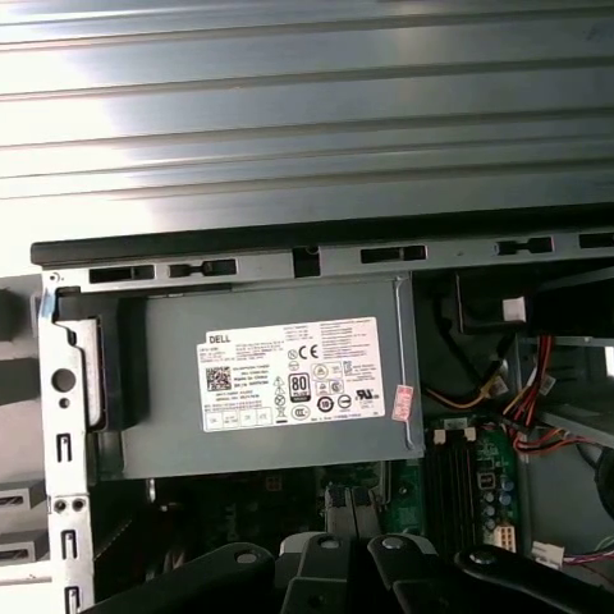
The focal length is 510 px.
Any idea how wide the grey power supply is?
7.8 cm
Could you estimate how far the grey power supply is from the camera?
21.6 cm
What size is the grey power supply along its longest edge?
11.5 cm
